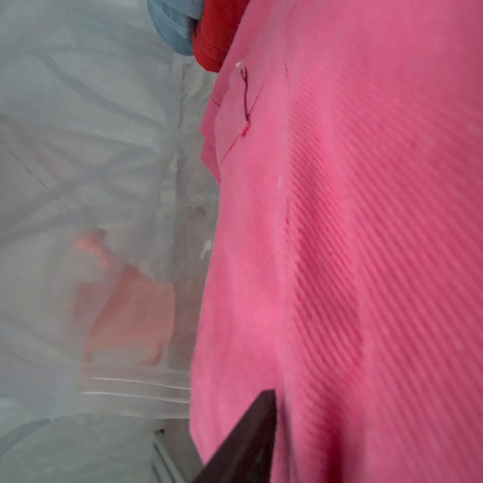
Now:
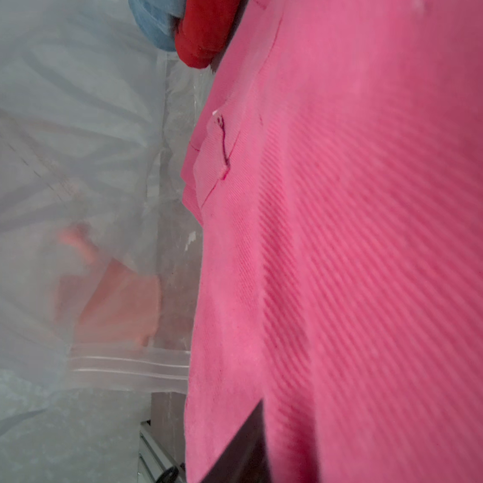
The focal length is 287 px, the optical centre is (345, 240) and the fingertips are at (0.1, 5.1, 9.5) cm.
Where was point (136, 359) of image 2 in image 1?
[147, 381]
